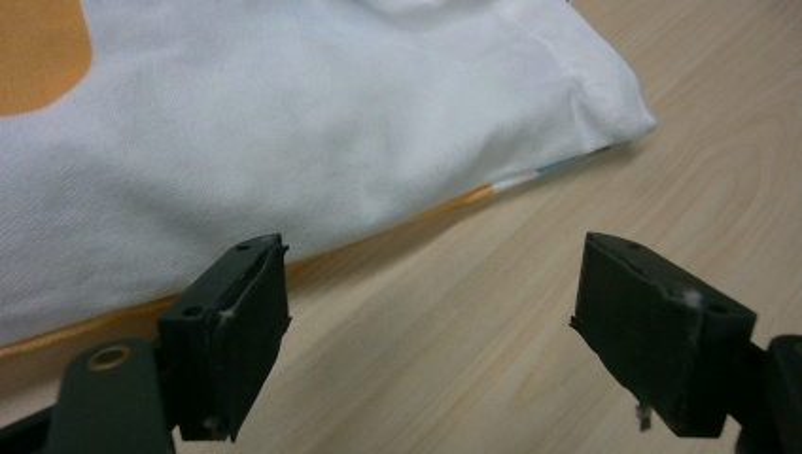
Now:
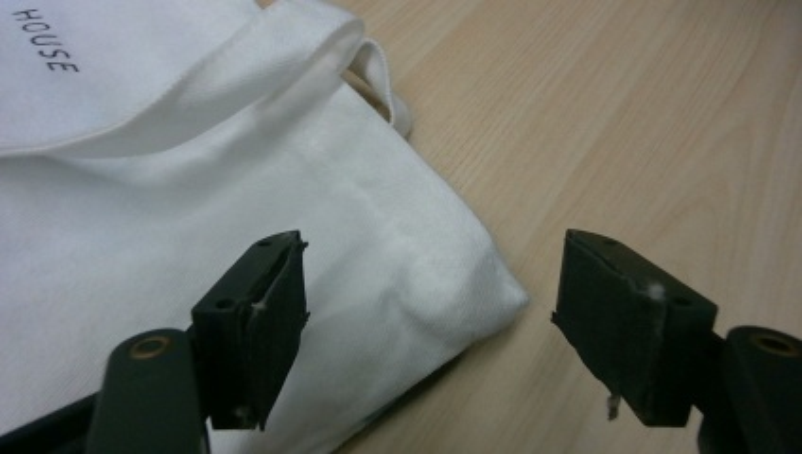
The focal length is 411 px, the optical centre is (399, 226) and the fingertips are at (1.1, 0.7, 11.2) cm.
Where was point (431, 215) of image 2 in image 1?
[599, 58]
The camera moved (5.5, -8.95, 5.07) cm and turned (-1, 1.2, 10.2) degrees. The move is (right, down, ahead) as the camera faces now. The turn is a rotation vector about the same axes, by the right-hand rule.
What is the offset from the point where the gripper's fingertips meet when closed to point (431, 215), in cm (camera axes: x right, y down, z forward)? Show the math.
Same point in image 1: (599, 58)
Lens distortion: small
With the camera's turn undone = (599, 58) rotated by (1, -1.2, -10.2) degrees = (557, 19)
Parallax in y = 19 - 215 = -196 px
Pixels from centre = 19 - 226 = -207 px
Depth = (focal length * move down - pixels from centre * move ahead) / parallax = (411 * (-8.95) - (-207) * 5.07) / (-196) = (-3678.45 - (-1049.49)) / (-196) = -2628.96 / (-196) = 13.4 cm
Right of the camera = (x - centre x) * depth / focal length = (431 - 399) * 13.4 / 411 = 1.0 cm
Down from the camera = (y - centre y) * depth / focal length = (215 - 226) * 13.4 / 411 = -0.4 cm
From the fingertips = (right, down, depth) - fingertips = (1.0, -0.4, 13.4) - (1.1, 0.7, 11.2) = (-0.1, -1.1, 2.2) cm
Between the fingers? no
